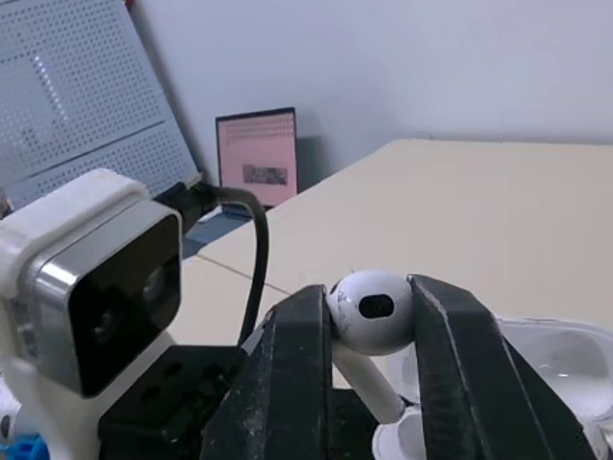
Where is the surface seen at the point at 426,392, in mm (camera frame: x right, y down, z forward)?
(18, 25, 83)

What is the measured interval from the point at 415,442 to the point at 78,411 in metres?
0.09

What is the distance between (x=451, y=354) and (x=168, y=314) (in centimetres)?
11.4

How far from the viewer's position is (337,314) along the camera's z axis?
97 mm

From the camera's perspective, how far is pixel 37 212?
13.4 cm

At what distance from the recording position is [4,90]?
53.34 inches

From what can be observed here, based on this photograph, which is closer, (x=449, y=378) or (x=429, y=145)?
(x=449, y=378)

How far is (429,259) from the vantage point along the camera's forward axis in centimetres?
53.4

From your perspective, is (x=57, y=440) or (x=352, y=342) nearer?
(x=352, y=342)

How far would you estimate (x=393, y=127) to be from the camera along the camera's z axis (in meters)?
0.92

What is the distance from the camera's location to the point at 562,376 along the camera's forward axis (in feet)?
0.37

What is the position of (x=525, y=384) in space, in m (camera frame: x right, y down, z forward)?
(0.027, 0.019, 0.067)

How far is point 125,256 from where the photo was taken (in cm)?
13.7

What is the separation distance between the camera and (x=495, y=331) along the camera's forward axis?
7.6 cm

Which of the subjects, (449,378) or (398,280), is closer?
(449,378)

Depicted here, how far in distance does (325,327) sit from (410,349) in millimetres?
40

